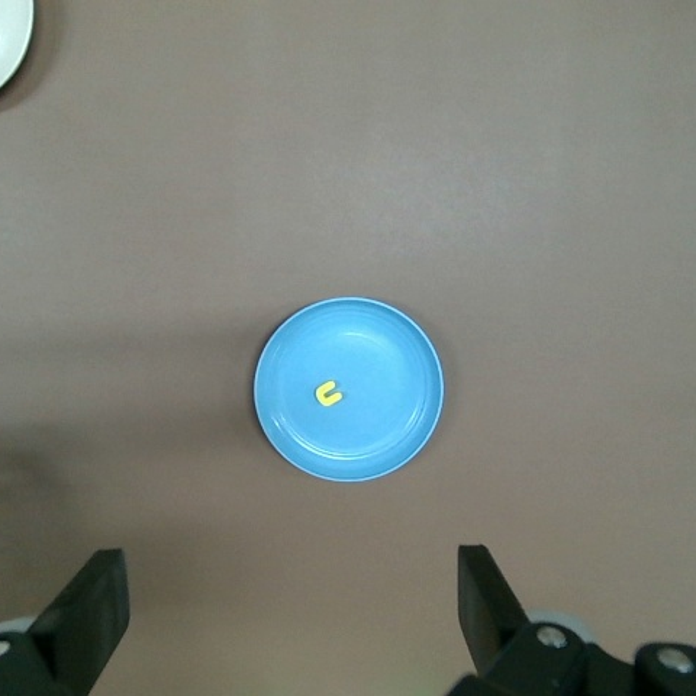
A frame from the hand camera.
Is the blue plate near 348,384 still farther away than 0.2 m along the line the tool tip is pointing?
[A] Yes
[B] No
A
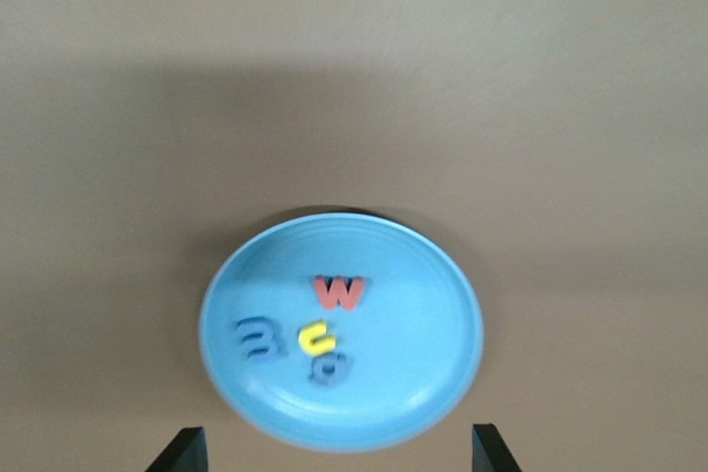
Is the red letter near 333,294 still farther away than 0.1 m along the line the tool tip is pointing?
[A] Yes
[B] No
A
